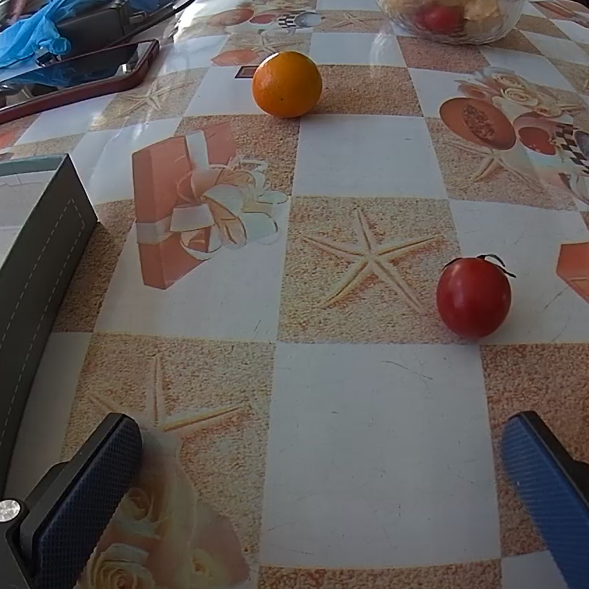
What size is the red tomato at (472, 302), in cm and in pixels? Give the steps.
Real span ~ 2.4 cm
Opposite edges: (469, 339), (477, 256)
Span in pixels = sqrt((477 - 469)**2 + (339 - 256)**2) = 83 px
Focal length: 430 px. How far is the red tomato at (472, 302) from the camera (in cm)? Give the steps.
Depth = focal length * real span / span in pixels = 430 * 2.4 / 83 = 12.4 cm
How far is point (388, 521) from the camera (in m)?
0.10
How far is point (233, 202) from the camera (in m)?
0.16
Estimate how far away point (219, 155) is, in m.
0.18
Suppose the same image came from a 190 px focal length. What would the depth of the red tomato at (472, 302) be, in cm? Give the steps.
Depth = focal length * real span / span in pixels = 190 * 2.4 / 83 = 5.5 cm
